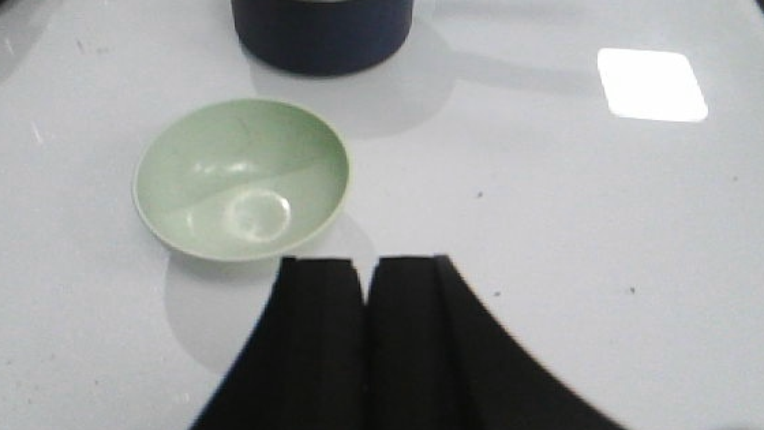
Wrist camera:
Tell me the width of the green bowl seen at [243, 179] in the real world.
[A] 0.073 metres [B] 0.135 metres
B
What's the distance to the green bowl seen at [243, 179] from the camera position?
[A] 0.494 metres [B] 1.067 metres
A
